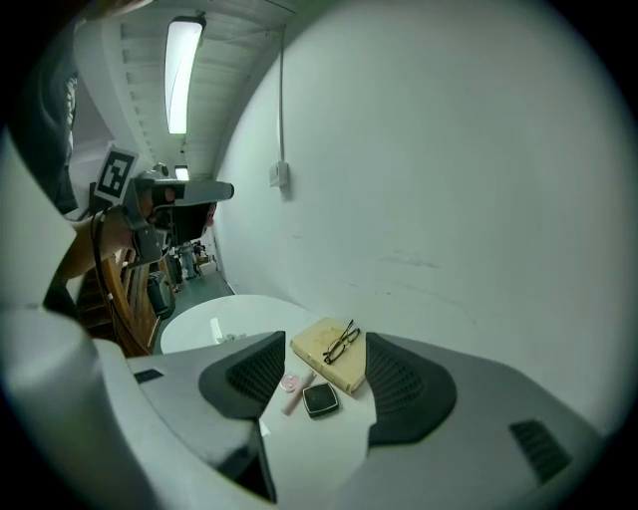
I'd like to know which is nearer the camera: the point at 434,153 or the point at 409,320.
The point at 434,153.
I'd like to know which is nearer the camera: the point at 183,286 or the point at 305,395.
The point at 305,395.
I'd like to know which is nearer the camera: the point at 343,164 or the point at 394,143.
The point at 394,143.
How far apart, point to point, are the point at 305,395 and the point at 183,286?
Approximately 487.9 centimetres.
